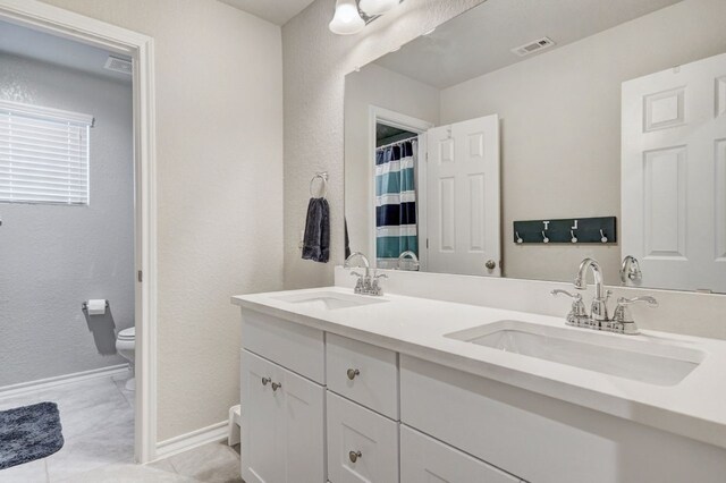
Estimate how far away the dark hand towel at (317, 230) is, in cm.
216.0
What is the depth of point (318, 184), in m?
2.215
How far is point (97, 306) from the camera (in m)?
3.076
